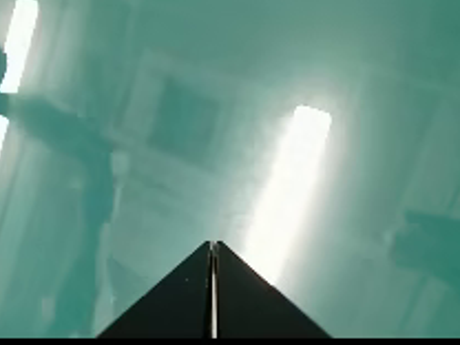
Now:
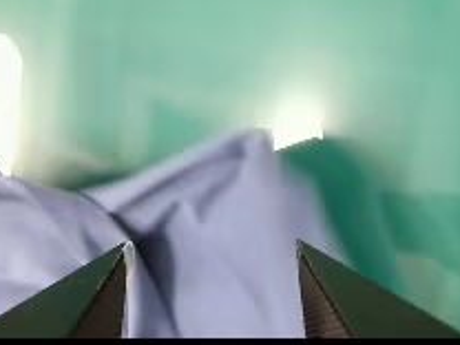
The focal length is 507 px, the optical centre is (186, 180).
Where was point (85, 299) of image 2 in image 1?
on the gripper
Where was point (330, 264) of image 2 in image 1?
on the gripper
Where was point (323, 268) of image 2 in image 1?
on the gripper
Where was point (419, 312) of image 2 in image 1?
on the gripper
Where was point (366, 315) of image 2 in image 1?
on the gripper
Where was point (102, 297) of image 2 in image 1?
on the gripper
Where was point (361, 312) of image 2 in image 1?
on the gripper
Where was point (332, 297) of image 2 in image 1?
on the gripper
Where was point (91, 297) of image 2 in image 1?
on the gripper
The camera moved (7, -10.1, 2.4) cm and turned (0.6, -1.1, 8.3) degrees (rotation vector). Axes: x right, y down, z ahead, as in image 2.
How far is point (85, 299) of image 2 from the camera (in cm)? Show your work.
In image 1: it moves with the camera, so can't triangulate
Estimated depth ~ 12.4 cm
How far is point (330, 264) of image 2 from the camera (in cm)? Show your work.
In image 1: it moves with the camera, so can't triangulate
Estimated depth ~ 15.1 cm
